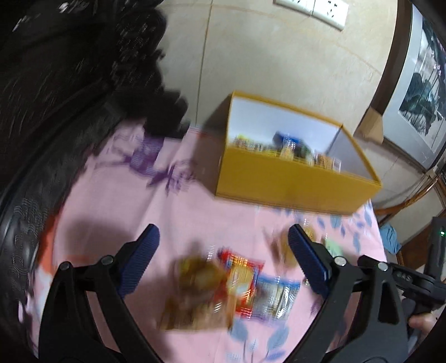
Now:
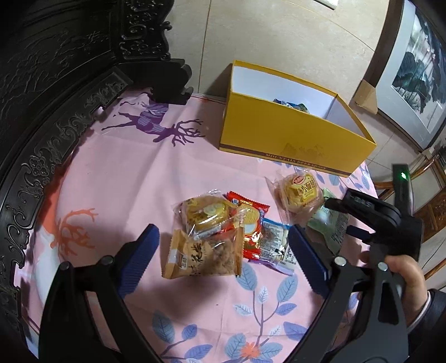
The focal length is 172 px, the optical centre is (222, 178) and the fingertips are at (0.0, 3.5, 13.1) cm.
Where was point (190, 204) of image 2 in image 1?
[183, 268]
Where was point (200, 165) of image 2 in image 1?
[194, 218]
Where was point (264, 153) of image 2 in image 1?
[262, 202]
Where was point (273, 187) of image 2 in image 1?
[269, 240]
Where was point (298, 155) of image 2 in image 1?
[298, 203]
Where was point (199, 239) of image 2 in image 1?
[191, 305]
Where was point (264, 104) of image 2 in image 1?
[260, 159]
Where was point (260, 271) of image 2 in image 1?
[251, 326]
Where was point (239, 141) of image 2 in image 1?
[235, 192]
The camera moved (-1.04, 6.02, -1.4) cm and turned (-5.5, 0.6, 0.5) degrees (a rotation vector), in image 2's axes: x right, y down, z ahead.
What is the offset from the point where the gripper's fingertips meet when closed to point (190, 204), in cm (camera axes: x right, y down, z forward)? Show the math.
Same point in image 1: (183, 268)
Lens distortion: too large to triangulate
Depth by eye: about 21.3 cm
Right of the camera = (x - centre x) * depth / focal length = (190 - 222) * 21.3 / 172 = -4.0 cm
Down from the camera = (y - centre y) * depth / focal length = (204 - 178) * 21.3 / 172 = 3.2 cm
Offset = (right, down, depth) - fingertips = (-4.0, 3.2, 21.3) - (0.0, 3.5, 13.1) = (-4.0, -0.3, 8.2) cm
Is that point where the fingertips would close? no
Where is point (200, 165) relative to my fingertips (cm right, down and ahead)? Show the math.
Same point in image 1: (194, 218)
Lens distortion: small
Without the rotation = (194, 218) rotated by (5.5, -0.6, -0.5) degrees = (193, 201)
Disparity in y = 201 - 165 = 36 px
Pixels from centre = 201 - 178 = 23 px
Depth = (focal length * move down - pixels from centre * move ahead) / disparity = (172 * 6.02 - 23 * (-1.4)) / 36 = (1035.44 - (-32.2)) / 36 = 1067.64 / 36 = 29.7 cm
Right of the camera = (x - centre x) * depth / focal length = (200 - 222) * 29.7 / 172 = -3.8 cm
Down from the camera = (y - centre y) * depth / focal length = (165 - 178) * 29.7 / 172 = -2.2 cm
Offset = (right, down, depth) - fingertips = (-3.8, -2.2, 29.7) - (0.0, 3.5, 13.1) = (-3.8, -5.7, 16.6) cm
Is that point where the fingertips would close? no
